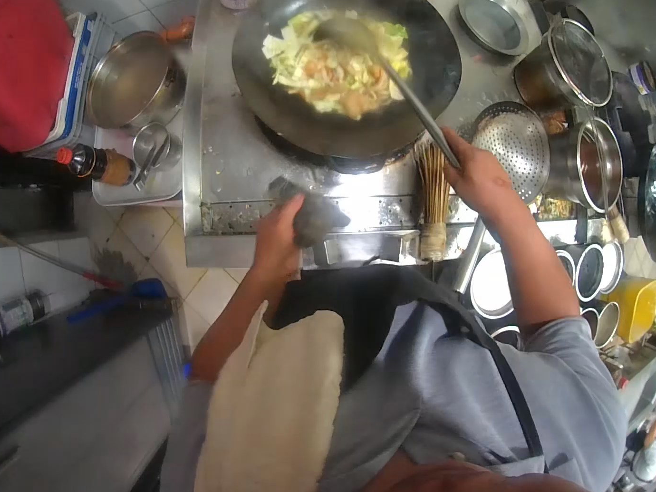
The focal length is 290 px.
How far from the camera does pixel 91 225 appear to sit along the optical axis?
50.00 inches

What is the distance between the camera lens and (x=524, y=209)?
32.4 centimetres

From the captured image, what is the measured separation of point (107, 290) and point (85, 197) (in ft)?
1.784

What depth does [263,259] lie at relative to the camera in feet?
1.359

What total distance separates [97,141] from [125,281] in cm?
94.2

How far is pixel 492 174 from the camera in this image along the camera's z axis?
33.5 cm

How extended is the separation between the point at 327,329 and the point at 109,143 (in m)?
0.842

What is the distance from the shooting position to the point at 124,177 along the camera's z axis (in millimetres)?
615

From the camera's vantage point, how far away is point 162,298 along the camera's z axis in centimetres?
132.9

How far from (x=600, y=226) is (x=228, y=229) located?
3.722 feet

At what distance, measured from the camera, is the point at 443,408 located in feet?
0.595

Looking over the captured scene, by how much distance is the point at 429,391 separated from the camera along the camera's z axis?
0.199 m

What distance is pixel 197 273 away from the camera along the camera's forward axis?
140.1cm

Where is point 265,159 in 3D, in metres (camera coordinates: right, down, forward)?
(-0.145, -0.197, 0.642)

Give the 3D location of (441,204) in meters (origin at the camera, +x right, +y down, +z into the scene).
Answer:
(0.248, -0.087, 0.597)

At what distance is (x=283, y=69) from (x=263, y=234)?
351 mm

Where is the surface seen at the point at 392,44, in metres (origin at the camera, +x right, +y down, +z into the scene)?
(0.140, -0.421, 0.498)

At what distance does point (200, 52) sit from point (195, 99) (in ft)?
0.448
